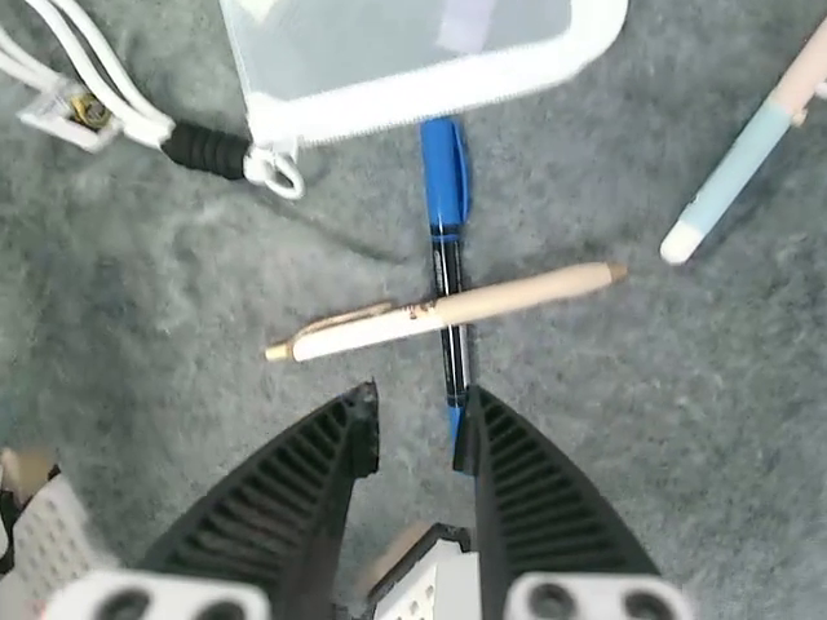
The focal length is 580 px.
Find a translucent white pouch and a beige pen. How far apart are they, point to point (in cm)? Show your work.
Translucent white pouch: pixel (401, 52), depth ≈ 21.5 cm
Beige pen: pixel (446, 310), depth ≈ 21.9 cm
Difference across the image ≈ 9.7 cm
Depth difference = 21.9 - 21.5 = 0.4 cm
Distance = √(difference across the image² + depth difference²) = √(9.7² + 0.4²) = 9.7 cm
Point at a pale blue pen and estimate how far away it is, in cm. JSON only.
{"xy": [743, 162], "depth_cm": 20.8}
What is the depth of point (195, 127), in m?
0.221
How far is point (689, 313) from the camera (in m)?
0.230
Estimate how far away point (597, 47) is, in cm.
20.8
